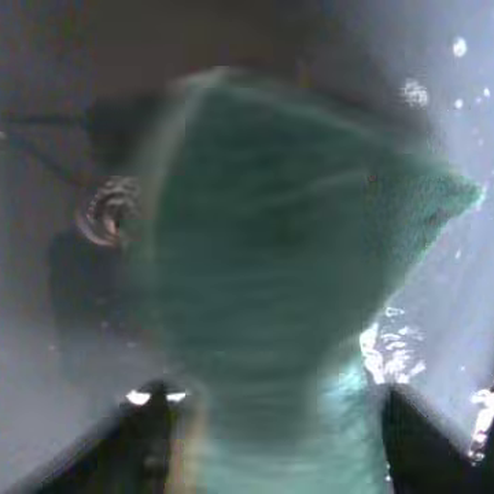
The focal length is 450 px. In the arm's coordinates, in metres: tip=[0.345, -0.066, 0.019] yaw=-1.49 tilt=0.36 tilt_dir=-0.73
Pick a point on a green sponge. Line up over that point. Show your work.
Green sponge: at (287, 261)
Spot straight below the gripper: (250, 359)
Gap right in the picture: about 0.010 m
Gap up in the picture: about 0.026 m
Picture right, in the arm's axes = (cos(yaw), sin(yaw)) = (cos(-1.49), sin(-1.49)) = (0.081, -0.997)
Picture up, in the arm's axes = (-sin(yaw), cos(yaw)) = (0.997, 0.081)
Move = gap right * picture right + gap up * picture up = 0.010 * (0.081, -0.997) + 0.026 * (0.997, 0.081) = (0.027, -0.008) m
Target = tip + move = (0.345, -0.066) + (0.027, -0.008) = (0.372, -0.074) m
Distance to move = sqrt(0.027^2 + (-0.008)^2) = 0.028 m
Lined up already (within 0.02 m)? 0.028 >= 0.02, so no
